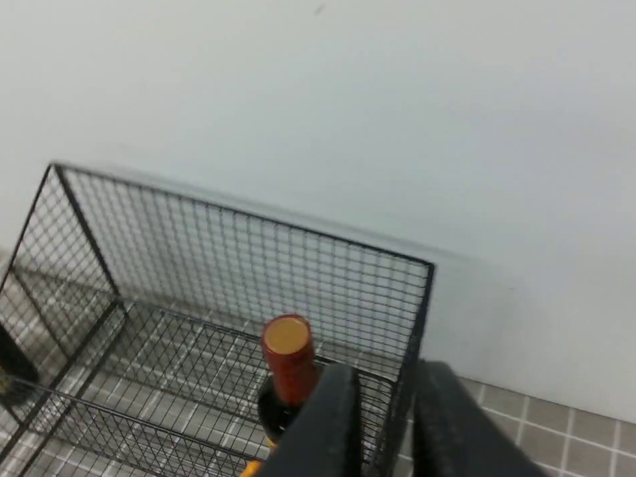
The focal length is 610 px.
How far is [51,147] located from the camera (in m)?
0.660

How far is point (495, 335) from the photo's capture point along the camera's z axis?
0.617 m

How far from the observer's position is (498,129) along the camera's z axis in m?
0.433

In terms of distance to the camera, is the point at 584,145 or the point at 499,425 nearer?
the point at 584,145

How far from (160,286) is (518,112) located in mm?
518

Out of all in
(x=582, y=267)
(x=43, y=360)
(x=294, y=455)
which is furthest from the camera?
(x=43, y=360)

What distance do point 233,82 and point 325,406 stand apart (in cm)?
43.6

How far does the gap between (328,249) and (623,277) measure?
26.9 cm

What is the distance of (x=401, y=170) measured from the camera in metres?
0.498

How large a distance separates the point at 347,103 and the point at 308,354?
0.653 feet

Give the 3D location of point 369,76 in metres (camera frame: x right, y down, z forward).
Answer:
(0.037, -0.118, 0.443)

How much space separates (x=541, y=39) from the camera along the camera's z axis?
0.375 meters

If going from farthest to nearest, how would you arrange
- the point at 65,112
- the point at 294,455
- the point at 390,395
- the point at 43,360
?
the point at 43,360 > the point at 390,395 > the point at 65,112 > the point at 294,455

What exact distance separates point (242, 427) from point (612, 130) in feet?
1.540

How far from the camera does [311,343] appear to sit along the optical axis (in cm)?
38.1

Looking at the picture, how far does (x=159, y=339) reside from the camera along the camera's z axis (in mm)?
743

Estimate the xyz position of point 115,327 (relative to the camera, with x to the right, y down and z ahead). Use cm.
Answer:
(-24.4, 10.8, 75.9)

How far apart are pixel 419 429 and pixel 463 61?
34.9cm

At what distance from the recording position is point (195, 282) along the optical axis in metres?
0.743

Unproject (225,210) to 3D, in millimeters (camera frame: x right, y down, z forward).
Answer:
(-88, -27, 592)

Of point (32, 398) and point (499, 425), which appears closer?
point (499, 425)

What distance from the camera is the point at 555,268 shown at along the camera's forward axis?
20.24 inches

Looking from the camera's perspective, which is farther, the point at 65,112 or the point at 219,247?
the point at 219,247
